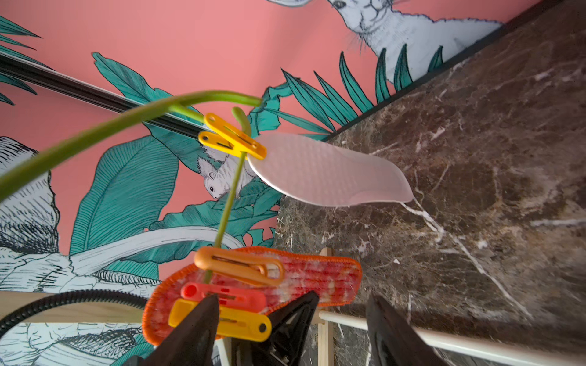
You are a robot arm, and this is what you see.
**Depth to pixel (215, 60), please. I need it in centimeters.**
40.7 cm

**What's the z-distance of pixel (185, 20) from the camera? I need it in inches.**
13.4 in

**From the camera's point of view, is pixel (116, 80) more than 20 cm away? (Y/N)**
Y

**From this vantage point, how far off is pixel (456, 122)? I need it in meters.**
0.262 m

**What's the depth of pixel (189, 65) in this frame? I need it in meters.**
0.431 m

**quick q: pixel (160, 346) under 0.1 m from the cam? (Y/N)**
Y

